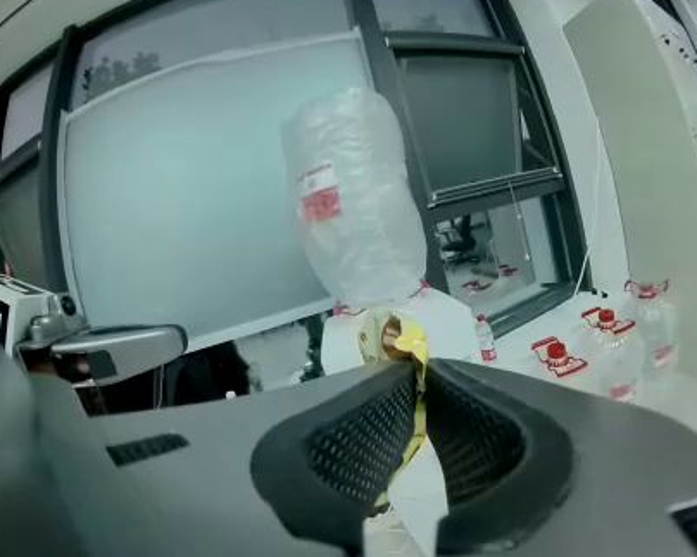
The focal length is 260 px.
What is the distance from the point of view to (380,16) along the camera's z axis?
40.11 inches

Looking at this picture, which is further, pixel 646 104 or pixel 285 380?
pixel 285 380

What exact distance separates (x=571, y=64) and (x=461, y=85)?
2.097 feet

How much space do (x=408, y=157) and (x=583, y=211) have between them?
3.530 ft

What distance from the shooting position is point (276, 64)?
3.271 ft

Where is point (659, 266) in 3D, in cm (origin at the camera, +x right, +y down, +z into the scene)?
(140.3, 2.8, 67.3)

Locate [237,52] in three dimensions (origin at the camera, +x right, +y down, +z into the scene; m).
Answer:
(-0.606, -1.021, 0.971)

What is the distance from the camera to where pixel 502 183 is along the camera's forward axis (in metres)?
1.057

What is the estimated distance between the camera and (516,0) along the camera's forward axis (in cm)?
81.8

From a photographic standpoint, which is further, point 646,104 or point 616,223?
point 616,223

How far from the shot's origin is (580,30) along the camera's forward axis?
575 mm

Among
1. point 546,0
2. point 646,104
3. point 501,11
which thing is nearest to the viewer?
point 646,104

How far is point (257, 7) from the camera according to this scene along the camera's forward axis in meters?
0.925

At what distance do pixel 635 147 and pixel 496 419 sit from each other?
4.773ft

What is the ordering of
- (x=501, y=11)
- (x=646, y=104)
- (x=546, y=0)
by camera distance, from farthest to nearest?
(x=501, y=11), (x=546, y=0), (x=646, y=104)

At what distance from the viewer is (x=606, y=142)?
0.749 metres

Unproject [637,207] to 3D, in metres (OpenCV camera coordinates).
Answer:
(1.328, -0.272, 0.712)

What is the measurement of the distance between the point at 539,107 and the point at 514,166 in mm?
398

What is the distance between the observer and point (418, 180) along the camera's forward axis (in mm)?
1034

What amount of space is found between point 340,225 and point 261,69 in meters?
1.076

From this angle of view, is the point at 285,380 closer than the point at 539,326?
No

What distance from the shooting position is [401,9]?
1.017 meters

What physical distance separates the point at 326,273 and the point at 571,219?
1.478 m
